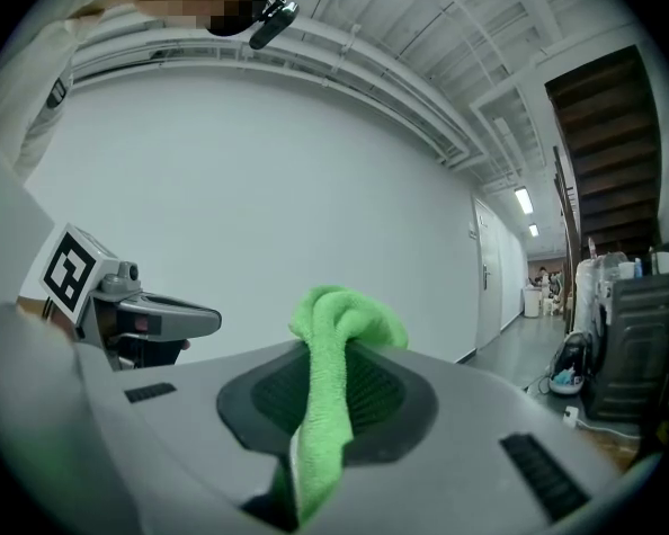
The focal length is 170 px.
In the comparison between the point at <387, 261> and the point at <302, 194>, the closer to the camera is the point at <302, 194>.
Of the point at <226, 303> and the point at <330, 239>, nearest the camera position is the point at <226, 303>.
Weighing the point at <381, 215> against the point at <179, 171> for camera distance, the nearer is the point at <179, 171>.
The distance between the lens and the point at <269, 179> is 77.4 cm.
